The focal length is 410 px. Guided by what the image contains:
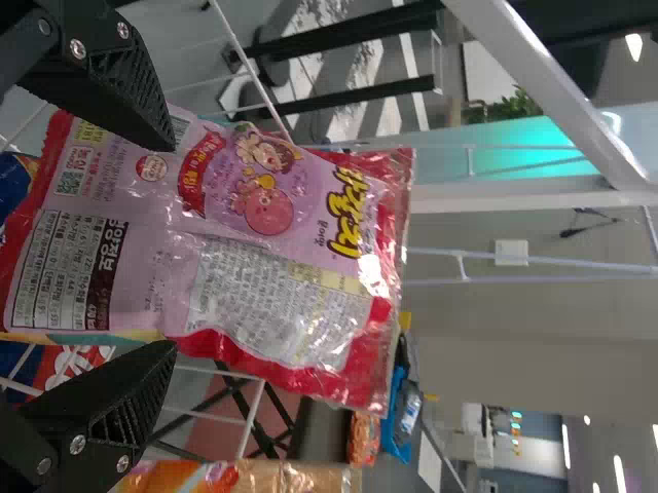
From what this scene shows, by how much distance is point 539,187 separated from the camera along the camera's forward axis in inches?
9.89

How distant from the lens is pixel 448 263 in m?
1.65

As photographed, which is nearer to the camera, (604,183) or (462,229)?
(604,183)

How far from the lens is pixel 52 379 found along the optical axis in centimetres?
24.3

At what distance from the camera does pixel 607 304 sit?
4.319 ft

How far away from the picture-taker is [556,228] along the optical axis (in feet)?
5.13

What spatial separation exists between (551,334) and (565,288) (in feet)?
0.57

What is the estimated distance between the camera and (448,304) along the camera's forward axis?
1.55m

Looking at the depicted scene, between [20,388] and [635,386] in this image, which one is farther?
[635,386]

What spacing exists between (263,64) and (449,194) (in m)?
2.13

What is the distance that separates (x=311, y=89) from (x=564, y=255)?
1.95 m

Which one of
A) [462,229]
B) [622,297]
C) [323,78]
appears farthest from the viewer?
[323,78]

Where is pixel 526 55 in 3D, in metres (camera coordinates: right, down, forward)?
(0.088, -0.086, 0.183)

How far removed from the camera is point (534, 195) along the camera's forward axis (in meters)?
0.25

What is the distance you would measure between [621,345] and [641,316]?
0.356 ft

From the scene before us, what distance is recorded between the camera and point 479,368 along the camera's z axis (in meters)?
1.66

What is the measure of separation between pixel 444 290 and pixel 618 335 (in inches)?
22.59

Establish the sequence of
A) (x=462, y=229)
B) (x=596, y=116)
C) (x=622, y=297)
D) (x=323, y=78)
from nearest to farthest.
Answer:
(x=596, y=116), (x=622, y=297), (x=462, y=229), (x=323, y=78)

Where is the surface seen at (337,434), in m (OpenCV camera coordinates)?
(0.011, 0.493, 1.039)

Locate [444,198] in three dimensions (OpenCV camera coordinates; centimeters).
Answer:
(7.6, -3.1, 27.8)

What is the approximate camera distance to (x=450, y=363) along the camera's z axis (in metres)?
1.68

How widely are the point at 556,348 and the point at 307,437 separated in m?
0.96
